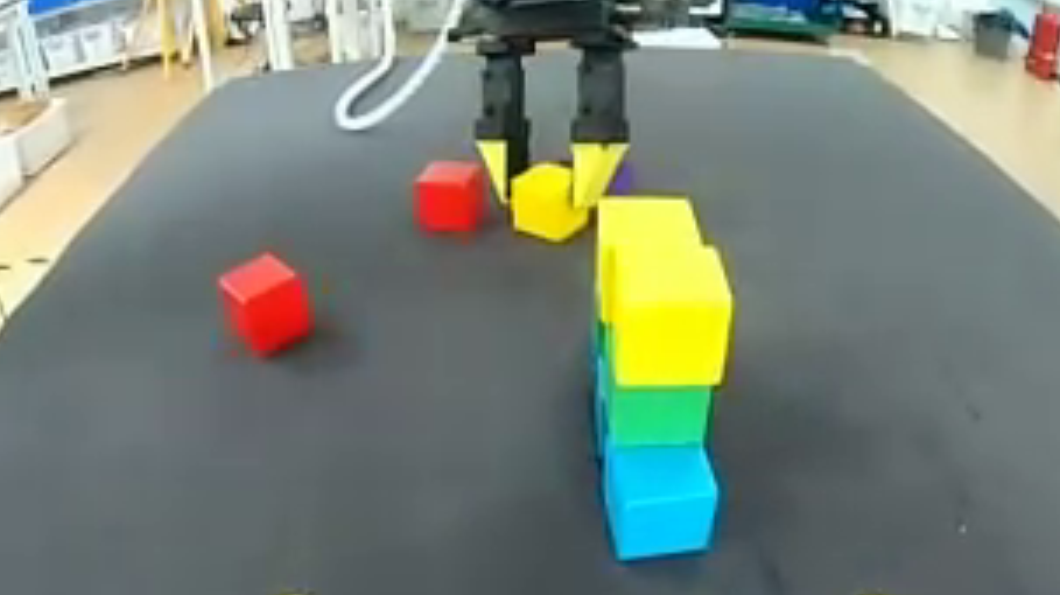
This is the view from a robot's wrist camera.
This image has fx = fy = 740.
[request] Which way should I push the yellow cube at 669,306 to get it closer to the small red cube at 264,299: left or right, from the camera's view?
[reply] Left.
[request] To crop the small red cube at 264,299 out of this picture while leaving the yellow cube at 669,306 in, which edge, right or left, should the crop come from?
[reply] Left.
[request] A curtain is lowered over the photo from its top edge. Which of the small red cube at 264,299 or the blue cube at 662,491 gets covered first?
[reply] The small red cube.
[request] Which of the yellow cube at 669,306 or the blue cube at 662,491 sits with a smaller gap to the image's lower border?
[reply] The blue cube.
